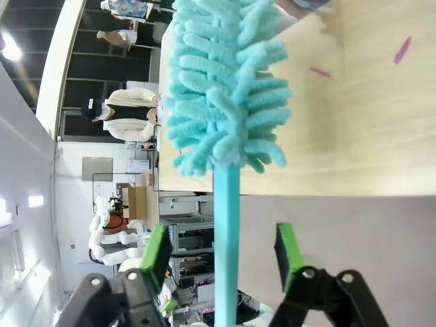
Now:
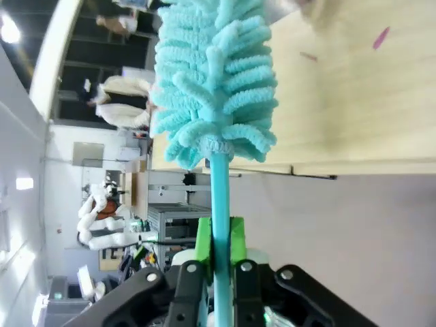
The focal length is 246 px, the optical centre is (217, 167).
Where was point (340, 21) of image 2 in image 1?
[354, 30]
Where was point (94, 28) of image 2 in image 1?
[95, 42]
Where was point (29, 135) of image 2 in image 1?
[37, 153]
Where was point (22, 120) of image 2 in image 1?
[28, 138]
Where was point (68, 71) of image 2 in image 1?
[71, 86]
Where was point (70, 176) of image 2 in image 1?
[81, 191]
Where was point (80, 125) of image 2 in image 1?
[88, 139]
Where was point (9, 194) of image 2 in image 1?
[20, 213]
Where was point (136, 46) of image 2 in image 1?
[138, 58]
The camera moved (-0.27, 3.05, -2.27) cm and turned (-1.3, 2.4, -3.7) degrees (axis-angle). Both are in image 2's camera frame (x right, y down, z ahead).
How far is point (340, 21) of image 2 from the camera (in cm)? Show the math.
In image 1: (354, 30)
Lens distortion: too large to triangulate
Estimated depth ≈ 20.0 cm
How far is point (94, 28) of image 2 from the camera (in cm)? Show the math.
In image 1: (95, 42)
Lens distortion: too large to triangulate
Estimated depth ≈ 487.5 cm
